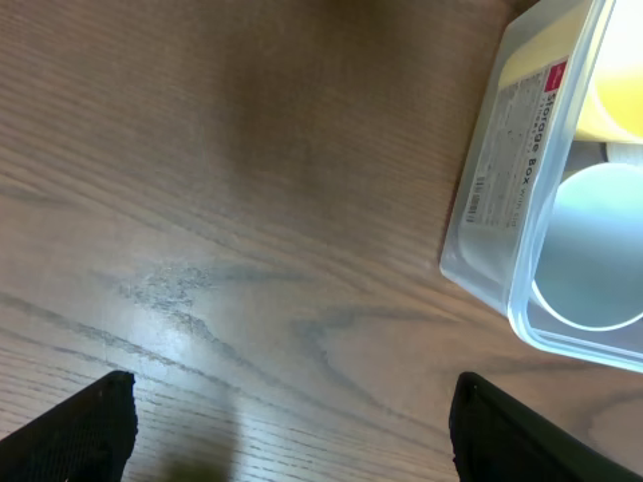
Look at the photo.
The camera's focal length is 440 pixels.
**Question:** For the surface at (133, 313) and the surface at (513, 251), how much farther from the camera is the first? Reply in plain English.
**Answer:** The range offset of the surface at (133, 313) beyond the surface at (513, 251) is 61 mm.

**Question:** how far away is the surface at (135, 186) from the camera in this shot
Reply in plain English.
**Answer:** Looking through the camera, the surface at (135, 186) is about 244 mm away.

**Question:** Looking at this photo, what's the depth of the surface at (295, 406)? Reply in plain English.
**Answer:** By my estimate, the surface at (295, 406) is 280 mm from the camera.

